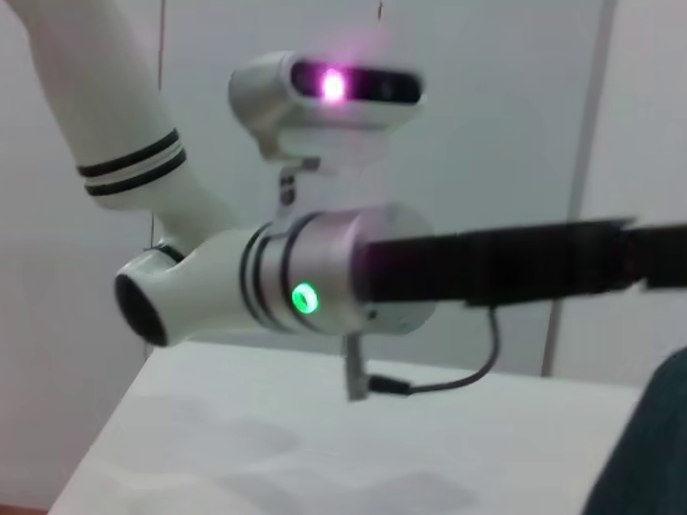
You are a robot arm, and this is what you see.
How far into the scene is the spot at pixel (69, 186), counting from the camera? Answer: 47.6 inches.
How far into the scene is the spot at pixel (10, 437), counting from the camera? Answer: 53.1 inches.
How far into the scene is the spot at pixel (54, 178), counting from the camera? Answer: 47.7 inches.
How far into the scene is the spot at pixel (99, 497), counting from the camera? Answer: 19.2 inches.
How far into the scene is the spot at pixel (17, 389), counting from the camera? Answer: 51.8 inches.
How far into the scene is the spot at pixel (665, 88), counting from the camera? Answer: 38.9 inches.
